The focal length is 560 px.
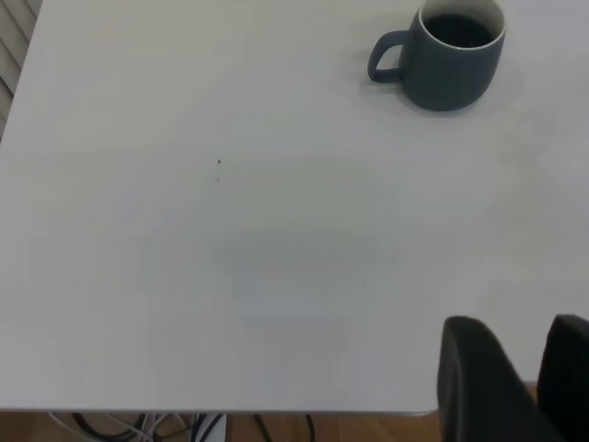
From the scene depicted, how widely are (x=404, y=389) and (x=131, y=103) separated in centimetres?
38.3

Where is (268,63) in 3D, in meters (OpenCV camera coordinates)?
(-0.035, -0.175, 0.602)

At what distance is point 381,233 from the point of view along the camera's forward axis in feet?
1.681

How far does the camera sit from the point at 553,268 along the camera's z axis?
19.55 inches

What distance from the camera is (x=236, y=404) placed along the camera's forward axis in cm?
44.7

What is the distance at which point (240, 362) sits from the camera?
0.461 meters

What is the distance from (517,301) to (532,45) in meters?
0.296

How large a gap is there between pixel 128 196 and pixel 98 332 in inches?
5.14

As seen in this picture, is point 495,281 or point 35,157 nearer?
point 495,281

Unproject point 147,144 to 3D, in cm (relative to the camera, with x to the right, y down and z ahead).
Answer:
(-15.0, -8.2, 55.7)

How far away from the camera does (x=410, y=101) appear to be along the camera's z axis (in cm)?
57.9

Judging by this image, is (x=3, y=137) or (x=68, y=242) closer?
(x=68, y=242)

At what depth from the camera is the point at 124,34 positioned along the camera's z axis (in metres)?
0.620

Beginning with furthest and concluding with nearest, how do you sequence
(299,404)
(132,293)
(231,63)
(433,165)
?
(231,63)
(433,165)
(132,293)
(299,404)

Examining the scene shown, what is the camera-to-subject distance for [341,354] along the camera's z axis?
46.3 cm

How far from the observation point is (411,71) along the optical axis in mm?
549

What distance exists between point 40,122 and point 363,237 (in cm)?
34.0

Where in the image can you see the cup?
[456,60]
